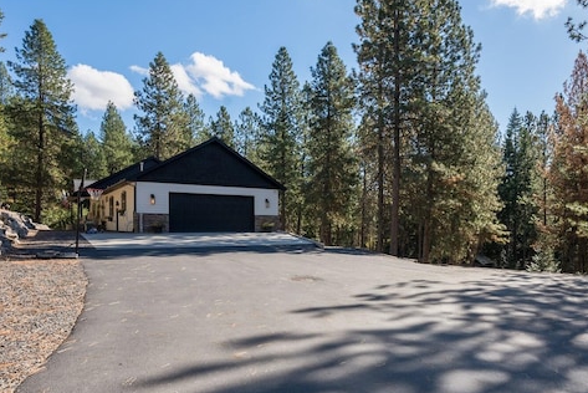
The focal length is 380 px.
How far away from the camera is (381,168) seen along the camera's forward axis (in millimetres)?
19892

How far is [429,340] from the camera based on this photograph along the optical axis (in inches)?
149

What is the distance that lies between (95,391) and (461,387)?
2678 mm

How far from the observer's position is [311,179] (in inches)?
1002

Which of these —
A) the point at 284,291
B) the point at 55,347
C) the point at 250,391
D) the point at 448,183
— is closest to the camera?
the point at 250,391

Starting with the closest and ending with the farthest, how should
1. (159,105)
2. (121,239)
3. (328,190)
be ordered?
(121,239) → (328,190) → (159,105)

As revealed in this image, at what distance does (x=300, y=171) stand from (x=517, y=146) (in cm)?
2283

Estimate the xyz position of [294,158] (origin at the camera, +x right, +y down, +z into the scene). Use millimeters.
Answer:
(105, -2945, 29122)

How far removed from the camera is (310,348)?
359 centimetres

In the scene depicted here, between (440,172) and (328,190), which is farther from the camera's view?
(328,190)

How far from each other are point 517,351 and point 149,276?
6641mm

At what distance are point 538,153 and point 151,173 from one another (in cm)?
3212

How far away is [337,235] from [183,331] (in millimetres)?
32834

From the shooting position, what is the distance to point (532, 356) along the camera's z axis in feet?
10.9

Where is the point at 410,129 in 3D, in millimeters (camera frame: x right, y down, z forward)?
(5763, -3266, 17985)

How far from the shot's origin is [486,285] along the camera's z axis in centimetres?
711

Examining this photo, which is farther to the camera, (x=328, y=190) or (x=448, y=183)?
(x=328, y=190)

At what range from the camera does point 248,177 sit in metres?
22.1

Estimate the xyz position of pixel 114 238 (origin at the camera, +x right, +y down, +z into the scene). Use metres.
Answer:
(-7.40, 1.72, 16.52)

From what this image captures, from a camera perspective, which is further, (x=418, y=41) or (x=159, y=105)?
(x=159, y=105)

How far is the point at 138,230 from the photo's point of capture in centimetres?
1957

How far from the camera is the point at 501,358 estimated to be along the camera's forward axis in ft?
10.7

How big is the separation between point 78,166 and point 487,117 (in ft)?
103
